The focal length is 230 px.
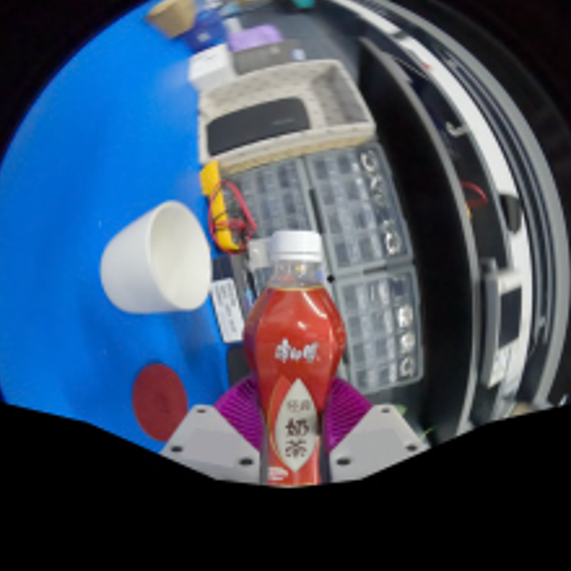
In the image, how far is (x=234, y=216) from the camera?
0.413m

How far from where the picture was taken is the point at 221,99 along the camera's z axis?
1.403ft

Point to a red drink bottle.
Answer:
[294, 343]

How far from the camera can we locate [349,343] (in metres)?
0.462

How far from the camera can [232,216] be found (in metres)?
0.407

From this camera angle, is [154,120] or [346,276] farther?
[346,276]

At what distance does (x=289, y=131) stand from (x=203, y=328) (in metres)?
0.383

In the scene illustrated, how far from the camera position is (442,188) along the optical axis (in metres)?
0.307

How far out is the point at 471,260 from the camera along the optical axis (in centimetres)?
27.9

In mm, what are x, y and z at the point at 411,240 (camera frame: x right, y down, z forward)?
(343, -123, 543)

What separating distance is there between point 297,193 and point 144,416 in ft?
1.530

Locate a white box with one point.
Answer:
(211, 68)

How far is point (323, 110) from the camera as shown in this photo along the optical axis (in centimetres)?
41.0

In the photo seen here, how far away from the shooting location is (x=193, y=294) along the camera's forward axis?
0.186 metres

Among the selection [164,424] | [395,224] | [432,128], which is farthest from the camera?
[395,224]

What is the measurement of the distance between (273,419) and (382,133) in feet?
2.257

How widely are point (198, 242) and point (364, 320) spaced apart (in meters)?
0.371

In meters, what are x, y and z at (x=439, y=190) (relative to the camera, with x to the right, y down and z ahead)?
(0.286, -0.175, 0.319)

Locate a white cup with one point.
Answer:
(154,255)

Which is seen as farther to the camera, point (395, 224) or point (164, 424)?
point (395, 224)
